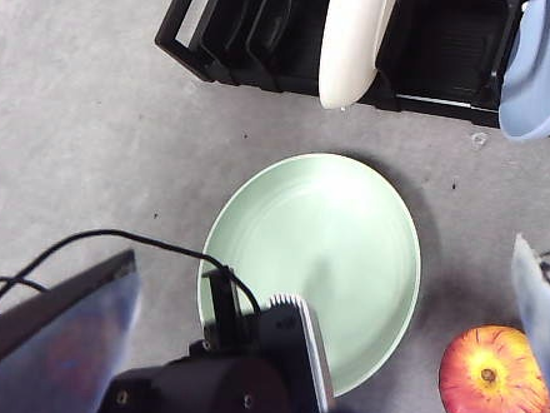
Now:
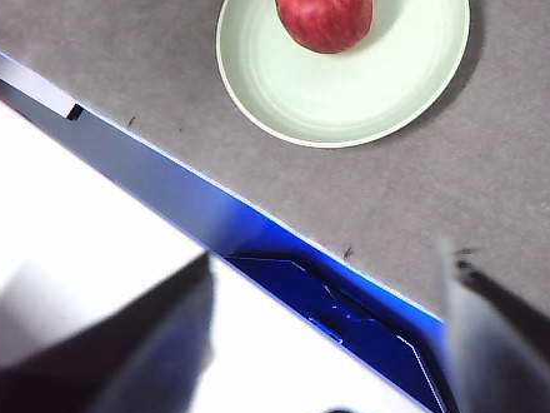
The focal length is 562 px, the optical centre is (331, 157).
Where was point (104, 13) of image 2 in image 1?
hidden
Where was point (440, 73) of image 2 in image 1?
[403, 303]
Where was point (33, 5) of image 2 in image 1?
[49, 280]
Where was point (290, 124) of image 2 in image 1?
hidden
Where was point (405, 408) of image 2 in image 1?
out of view
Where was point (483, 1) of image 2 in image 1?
[434, 215]
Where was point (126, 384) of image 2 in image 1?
on the gripper
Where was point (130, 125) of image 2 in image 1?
hidden
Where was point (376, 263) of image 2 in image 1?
out of view
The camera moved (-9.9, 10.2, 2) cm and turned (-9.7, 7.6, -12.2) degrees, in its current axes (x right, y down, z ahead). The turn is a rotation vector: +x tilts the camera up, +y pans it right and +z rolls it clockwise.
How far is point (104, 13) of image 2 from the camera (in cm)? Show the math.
Same point in image 1: hidden, so can't triangulate
Depth ≈ 51.6 cm
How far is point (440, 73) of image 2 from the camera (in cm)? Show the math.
Same point in image 1: (403, 303)
Lens distortion: small
Corrected for the turn = (403, 303) rotated by (9.7, -7.6, 12.2) degrees = (306, 209)
Shift in y = 209 - 73 = 136 px
Pixels from centre = 209 - 157 = 52 px
Depth = (focal length * move down - pixels from centre * move ahead) / shift = (562 * 10.2 - 52 * 2) / 136 = (5732.4 - 104) / 136 = 5628.4 / 136 = 41.4 cm
